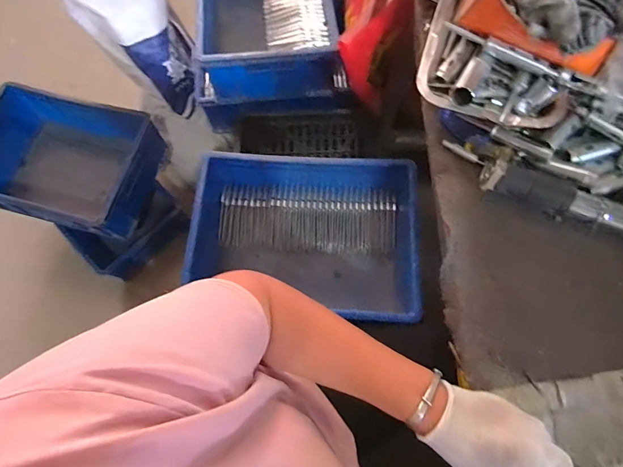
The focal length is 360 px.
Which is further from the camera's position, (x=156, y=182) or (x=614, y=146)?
(x=156, y=182)

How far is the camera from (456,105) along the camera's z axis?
0.46 m

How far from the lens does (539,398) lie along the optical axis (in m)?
0.40

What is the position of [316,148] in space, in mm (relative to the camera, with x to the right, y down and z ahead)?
(11, -209, 896)

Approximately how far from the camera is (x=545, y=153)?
1.504 feet

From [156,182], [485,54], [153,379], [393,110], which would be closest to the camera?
[153,379]

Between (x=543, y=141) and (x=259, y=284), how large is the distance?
0.41 metres

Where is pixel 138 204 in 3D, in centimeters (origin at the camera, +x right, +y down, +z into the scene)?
(-45.2, -7.5, 95.1)

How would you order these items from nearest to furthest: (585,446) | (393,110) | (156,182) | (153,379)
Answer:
(153,379), (585,446), (393,110), (156,182)

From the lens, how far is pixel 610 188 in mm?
471

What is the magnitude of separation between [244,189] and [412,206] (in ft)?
1.14

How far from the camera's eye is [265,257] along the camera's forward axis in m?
0.78

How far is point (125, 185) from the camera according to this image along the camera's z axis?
0.86m

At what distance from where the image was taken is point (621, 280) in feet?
1.47

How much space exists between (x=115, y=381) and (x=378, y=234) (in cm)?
63.4

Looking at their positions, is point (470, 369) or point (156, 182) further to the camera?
point (156, 182)

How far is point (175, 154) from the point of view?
1159mm

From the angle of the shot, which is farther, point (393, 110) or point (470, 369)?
point (393, 110)

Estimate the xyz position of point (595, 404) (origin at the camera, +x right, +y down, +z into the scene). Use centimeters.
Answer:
(31.4, 19.0, 40.2)

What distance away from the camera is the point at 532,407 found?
398mm

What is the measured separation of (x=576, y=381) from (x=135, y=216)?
95.7cm

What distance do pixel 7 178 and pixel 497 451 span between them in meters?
1.24

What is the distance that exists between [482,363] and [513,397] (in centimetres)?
4.4
